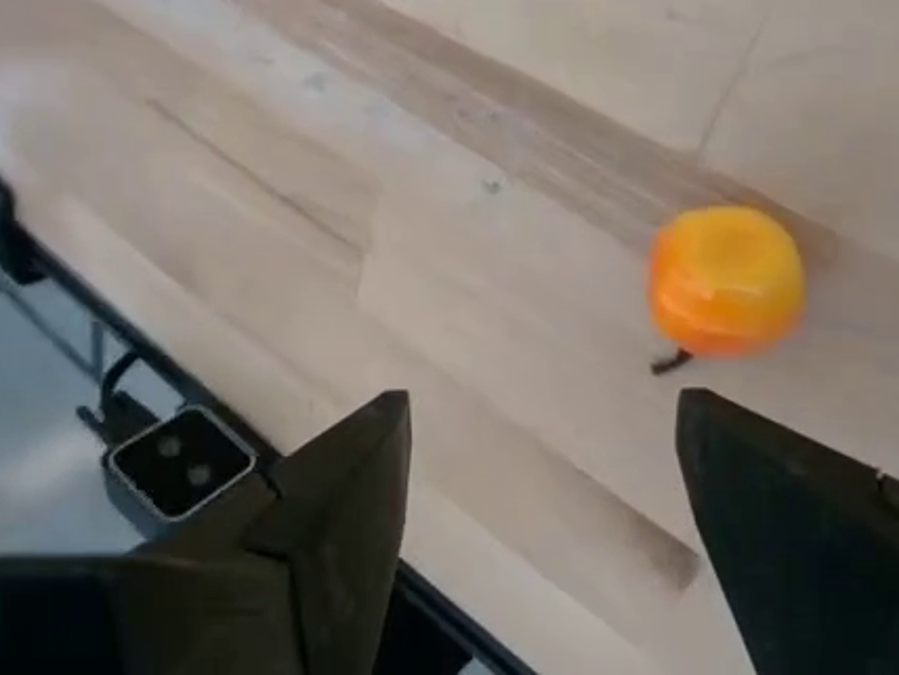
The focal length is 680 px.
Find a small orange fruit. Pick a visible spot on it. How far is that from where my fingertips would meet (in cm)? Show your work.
Where the fingertips would meet: at (543, 420), depth ≈ 10.9 cm
Small orange fruit: at (727, 280), depth ≈ 12.9 cm
Ahead = object depth − fingertip depth = 12.9 − 10.9 = 2.0 cm
Right of the fingertips ≈ 3.7 cm
Down from the fingertips ≈ -2.3 cm
Straight-line distance = √(ahead² + right² + down²) = √(2.0² + 3.7² + (-2.3)²) = 4.8 cm
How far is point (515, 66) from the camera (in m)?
0.165
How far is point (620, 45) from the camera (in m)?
0.149
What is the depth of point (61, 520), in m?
2.784
